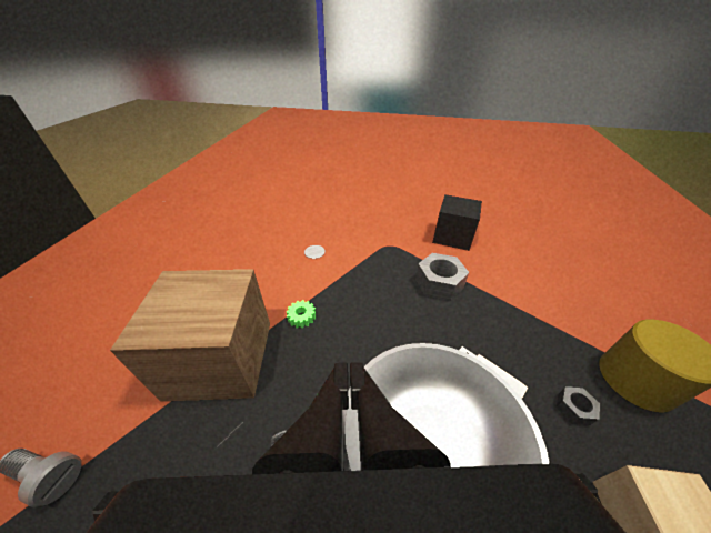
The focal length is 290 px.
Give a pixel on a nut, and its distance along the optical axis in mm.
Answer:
(443,269), 278 mm

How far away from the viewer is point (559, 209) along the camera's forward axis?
37.9cm

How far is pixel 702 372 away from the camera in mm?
166

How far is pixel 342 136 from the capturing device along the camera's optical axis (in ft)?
1.931

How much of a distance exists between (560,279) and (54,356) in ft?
1.404

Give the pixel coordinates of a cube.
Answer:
(198,335)

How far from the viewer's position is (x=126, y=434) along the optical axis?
6.97 inches

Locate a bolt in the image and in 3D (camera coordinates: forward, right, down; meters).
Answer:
(40, 474), at (0.143, -0.154, 0.102)

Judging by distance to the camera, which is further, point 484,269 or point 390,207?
point 390,207

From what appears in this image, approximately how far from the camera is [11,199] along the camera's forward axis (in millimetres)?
1450

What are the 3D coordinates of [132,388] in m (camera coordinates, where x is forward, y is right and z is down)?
(0.199, -0.151, 0.083)

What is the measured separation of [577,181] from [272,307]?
47.6cm

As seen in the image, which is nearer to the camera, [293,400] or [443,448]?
[443,448]

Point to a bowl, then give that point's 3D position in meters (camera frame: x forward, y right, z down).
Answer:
(451, 408), at (0.186, 0.061, 0.090)

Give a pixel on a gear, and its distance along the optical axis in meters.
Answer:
(301, 319), 0.233 meters

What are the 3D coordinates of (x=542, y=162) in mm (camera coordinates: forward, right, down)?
(494, 316, -175)

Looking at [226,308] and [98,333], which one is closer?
[226,308]

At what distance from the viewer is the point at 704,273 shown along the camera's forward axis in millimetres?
289

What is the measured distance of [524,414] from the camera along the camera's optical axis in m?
0.162

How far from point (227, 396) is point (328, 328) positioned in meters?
0.085

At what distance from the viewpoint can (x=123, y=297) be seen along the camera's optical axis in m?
0.261

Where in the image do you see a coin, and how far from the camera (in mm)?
[314, 252], 306 mm

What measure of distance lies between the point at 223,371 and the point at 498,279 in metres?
0.246
